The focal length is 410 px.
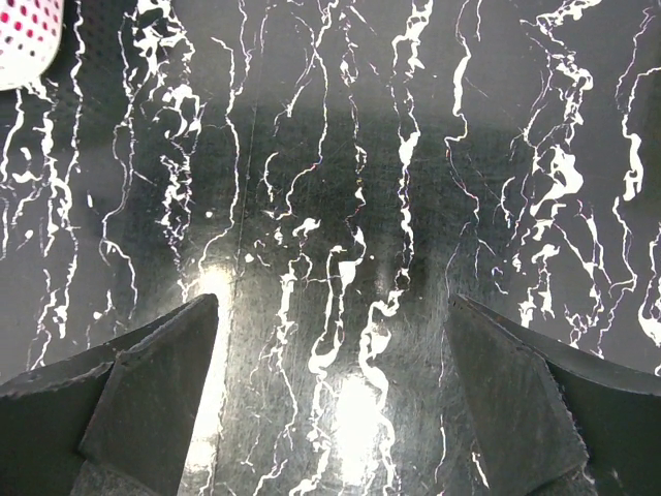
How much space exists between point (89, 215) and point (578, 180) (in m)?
0.398

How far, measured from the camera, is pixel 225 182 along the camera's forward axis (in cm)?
32.9

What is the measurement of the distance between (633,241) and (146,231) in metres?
0.390

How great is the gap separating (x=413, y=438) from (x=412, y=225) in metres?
0.169

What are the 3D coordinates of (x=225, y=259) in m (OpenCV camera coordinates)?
(-0.088, 0.006, 0.328)

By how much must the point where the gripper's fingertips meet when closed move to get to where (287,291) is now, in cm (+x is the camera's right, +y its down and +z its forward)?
(-3.6, 1.2, 17.6)

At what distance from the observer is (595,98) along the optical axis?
316mm

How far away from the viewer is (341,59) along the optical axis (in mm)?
326

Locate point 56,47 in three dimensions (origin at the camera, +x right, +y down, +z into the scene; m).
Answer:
(-0.226, -0.166, 0.324)

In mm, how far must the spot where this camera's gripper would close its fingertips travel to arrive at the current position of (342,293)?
175

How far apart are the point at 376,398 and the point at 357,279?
0.314 ft

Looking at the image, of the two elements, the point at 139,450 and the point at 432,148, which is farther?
the point at 432,148

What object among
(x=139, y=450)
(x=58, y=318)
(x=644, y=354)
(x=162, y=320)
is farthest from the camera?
(x=58, y=318)

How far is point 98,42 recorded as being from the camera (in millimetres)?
335

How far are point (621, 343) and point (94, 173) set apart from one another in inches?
17.57

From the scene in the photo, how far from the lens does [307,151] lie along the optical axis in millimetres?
326

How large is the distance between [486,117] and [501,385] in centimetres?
27.1

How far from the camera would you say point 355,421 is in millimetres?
322

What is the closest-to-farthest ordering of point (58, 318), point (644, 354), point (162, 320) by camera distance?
point (162, 320), point (644, 354), point (58, 318)

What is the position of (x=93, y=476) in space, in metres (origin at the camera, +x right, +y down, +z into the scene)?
(-0.045, 0.042, 0.074)

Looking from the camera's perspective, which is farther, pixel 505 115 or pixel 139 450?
pixel 505 115

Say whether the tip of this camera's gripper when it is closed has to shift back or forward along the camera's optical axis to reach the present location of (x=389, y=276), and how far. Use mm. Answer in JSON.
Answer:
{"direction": "forward", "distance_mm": 173}

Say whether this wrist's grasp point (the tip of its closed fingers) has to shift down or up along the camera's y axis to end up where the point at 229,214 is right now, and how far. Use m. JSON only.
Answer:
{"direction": "up", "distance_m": 0.050}

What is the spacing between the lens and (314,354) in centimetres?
32.4

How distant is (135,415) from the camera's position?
0.089 metres

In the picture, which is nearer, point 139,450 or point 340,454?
point 139,450

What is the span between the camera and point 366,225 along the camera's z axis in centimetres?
32.3
